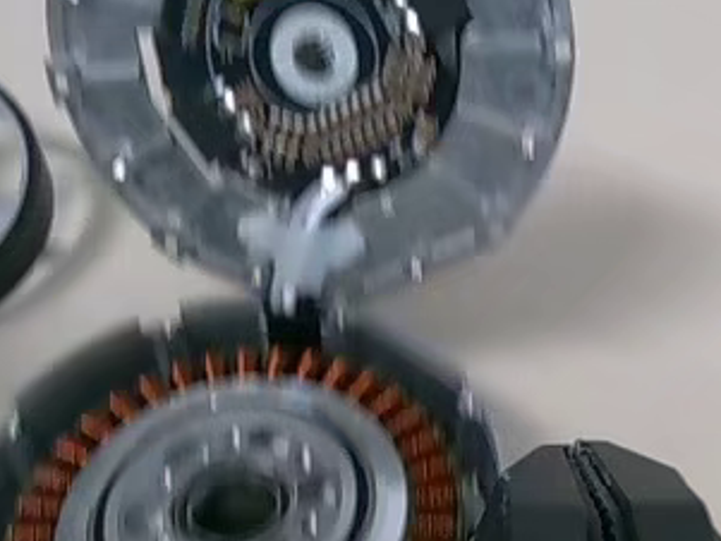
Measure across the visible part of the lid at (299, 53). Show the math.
Real size ≈ 9.0 cm
Edge pixels: (51, 53), (571, 53)
Size in pixels = 571 − 51 = 520 px
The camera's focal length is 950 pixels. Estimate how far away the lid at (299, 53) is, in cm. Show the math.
Distance = focal length × real size ÷ size in pixels = 950 × 9.0 ÷ 520 = 16.4 cm
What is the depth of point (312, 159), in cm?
17.6
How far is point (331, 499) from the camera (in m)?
0.16
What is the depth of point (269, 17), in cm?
16.4
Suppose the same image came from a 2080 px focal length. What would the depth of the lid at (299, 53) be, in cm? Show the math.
Distance = focal length × real size ÷ size in pixels = 2080 × 9.0 ÷ 520 = 36.0 cm
